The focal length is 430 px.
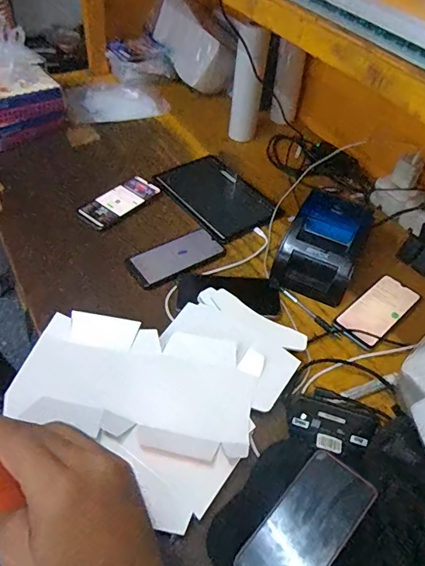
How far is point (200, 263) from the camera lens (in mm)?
762

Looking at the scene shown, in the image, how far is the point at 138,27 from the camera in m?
1.19

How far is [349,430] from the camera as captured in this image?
1.766ft

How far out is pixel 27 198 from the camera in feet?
3.36

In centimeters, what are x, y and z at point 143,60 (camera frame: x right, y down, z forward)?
(-18.5, -59.2, 115.8)

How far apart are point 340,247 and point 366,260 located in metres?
0.10

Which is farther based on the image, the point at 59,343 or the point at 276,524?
the point at 59,343

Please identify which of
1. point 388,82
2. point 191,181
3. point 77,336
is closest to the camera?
point 388,82

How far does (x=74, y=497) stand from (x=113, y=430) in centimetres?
31.0

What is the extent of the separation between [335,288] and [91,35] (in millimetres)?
973

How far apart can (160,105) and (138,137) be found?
0.611 ft

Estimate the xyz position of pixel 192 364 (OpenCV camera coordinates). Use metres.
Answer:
(-0.028, 0.114, 0.612)

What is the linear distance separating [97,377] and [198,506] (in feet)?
0.72

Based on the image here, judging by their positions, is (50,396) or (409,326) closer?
(50,396)

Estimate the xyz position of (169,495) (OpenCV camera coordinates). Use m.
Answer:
(-0.049, 0.242, 0.496)

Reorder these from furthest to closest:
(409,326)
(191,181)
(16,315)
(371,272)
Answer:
1. (16,315)
2. (191,181)
3. (371,272)
4. (409,326)

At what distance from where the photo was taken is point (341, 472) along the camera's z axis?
488 mm

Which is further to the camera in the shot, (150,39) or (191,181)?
(150,39)

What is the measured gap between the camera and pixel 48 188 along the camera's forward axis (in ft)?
3.27

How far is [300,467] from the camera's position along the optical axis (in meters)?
0.51

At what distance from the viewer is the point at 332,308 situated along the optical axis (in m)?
0.71

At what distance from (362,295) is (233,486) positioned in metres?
0.38

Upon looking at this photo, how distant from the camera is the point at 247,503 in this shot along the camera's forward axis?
1.640 ft
